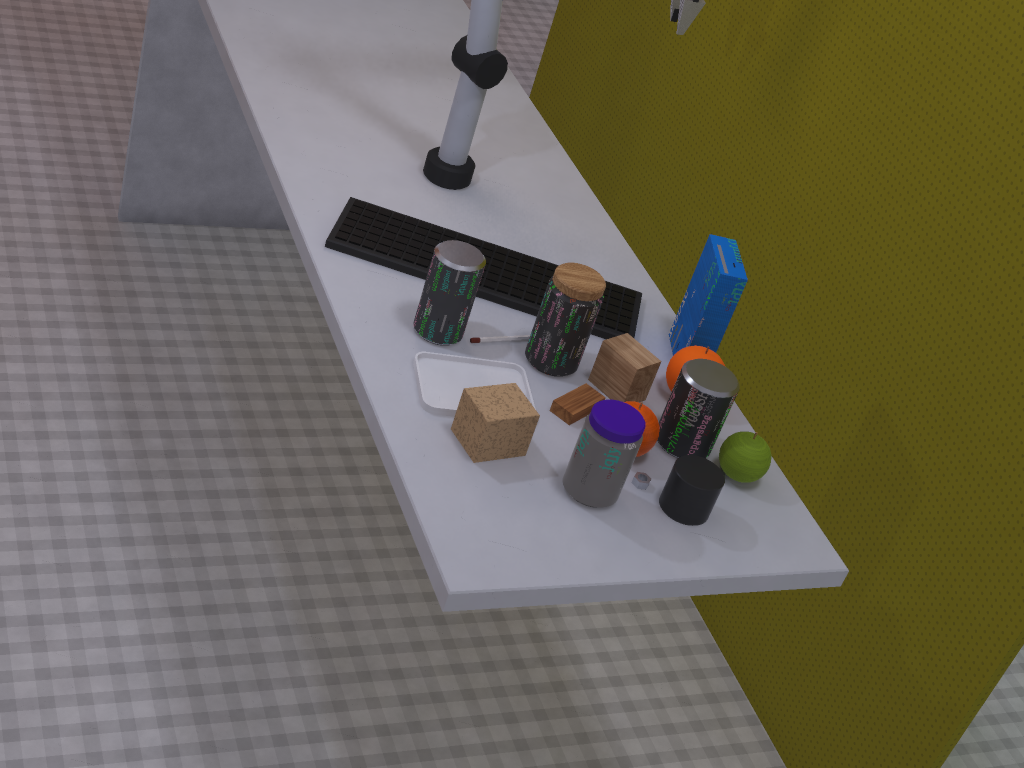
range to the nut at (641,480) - 1.80 metres
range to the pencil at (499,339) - 1.96 metres
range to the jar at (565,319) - 1.88 metres
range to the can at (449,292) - 1.87 metres
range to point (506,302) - 2.03 metres
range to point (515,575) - 1.62 metres
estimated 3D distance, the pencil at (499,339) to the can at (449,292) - 0.12 metres
